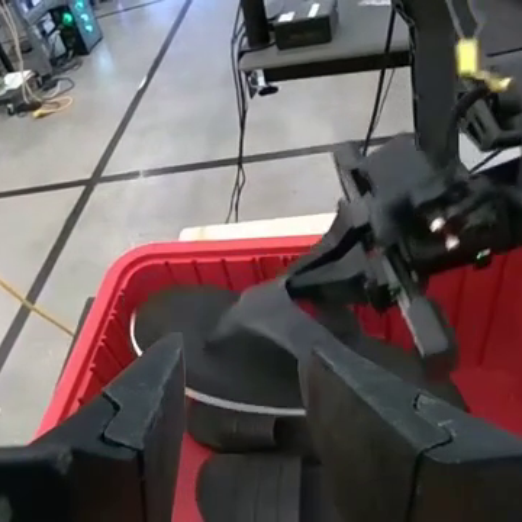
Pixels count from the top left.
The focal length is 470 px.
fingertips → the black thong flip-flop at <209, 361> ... 225 mm
